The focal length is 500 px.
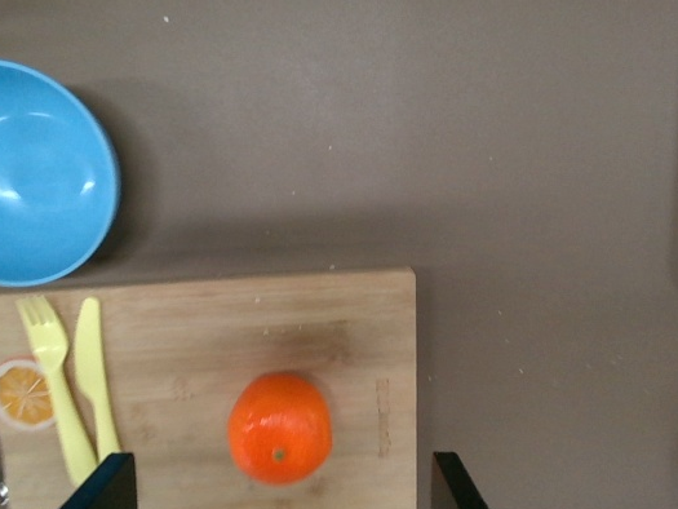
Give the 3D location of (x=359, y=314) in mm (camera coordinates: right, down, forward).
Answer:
(15, 44, 369)

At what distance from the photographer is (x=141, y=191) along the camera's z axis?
13.84 inches

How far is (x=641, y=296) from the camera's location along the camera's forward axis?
397 millimetres

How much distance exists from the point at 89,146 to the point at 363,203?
0.189 meters

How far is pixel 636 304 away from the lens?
39.8 cm

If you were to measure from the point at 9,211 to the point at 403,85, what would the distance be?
0.931 feet

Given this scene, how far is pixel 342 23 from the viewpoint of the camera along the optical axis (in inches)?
13.45

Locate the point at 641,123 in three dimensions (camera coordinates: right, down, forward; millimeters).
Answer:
(217, -94, 371)

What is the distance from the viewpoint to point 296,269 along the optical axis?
37.2 centimetres

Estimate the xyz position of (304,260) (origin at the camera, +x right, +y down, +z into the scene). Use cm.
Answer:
(-2.6, 0.5, 37.1)

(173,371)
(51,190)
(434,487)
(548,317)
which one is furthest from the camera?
(548,317)

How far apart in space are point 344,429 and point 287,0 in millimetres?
312

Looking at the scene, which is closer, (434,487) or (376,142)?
(434,487)

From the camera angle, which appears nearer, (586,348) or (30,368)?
(30,368)

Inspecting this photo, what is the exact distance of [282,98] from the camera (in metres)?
0.347

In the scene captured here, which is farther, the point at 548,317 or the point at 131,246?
the point at 548,317

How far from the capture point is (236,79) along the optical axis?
0.342m

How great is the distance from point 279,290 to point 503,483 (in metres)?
0.255

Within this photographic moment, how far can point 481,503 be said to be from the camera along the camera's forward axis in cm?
11.8

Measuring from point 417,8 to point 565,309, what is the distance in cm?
24.7

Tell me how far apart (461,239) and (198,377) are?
223mm

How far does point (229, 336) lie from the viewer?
0.365 meters

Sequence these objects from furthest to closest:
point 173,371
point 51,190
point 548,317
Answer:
point 548,317
point 173,371
point 51,190
